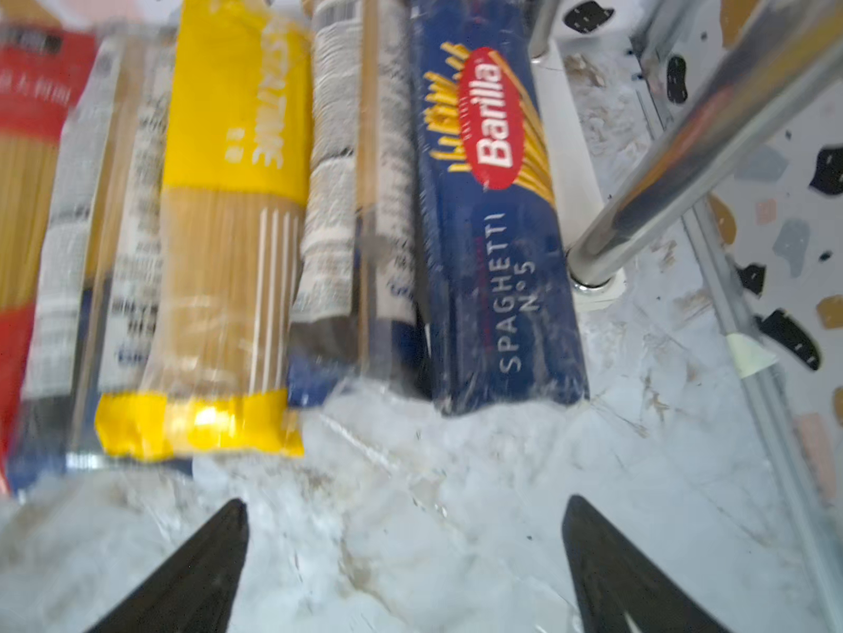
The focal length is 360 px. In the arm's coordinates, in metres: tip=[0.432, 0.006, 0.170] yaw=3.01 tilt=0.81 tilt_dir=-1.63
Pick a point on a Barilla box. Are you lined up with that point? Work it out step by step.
Barilla box: at (499, 230)
Spot straight below the gripper: (419, 477)
Gap right in the picture ≈ 0.043 m
Gap up in the picture ≈ 0.105 m
Picture right, in the arm's axes = (cos(yaw), sin(yaw)) = (cos(3.01), sin(3.01)) = (-0.991, 0.131)
Picture up, in the arm's axes = (-sin(yaw), cos(yaw)) = (-0.131, -0.991)
Move = gap right × picture right + gap up × picture up = 0.043 × (-0.991, 0.131) + 0.105 × (-0.131, -0.991) = (-0.056, -0.098) m
Goal = tip + move = (0.432, 0.006) + (-0.056, -0.098) = (0.376, -0.092) m
Distance to move = √((-0.056)² + (-0.098)²) = 0.113 m
Lined up (within 0.02 m)? 0.113 ≥ 0.02, so no
